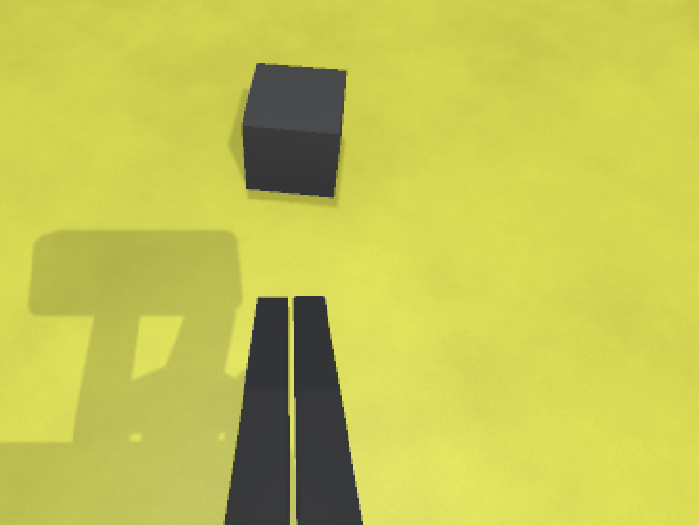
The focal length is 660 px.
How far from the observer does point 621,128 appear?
0.31m

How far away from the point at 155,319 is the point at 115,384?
0.03 metres

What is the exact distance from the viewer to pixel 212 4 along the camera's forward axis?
34.2cm

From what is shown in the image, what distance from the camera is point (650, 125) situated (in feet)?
1.01

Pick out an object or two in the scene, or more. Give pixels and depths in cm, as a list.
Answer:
- cube (293,128): 24.2 cm

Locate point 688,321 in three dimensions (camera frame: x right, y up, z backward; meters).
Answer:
(0.119, -0.020, -0.251)

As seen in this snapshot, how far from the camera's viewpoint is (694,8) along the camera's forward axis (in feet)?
1.19

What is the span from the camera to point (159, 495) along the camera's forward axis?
0.20 m

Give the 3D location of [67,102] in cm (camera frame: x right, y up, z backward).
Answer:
(-13.1, 7.4, -29.4)

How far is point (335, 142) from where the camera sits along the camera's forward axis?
246mm

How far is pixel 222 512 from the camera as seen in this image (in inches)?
7.92

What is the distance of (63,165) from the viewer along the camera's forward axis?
0.27 metres
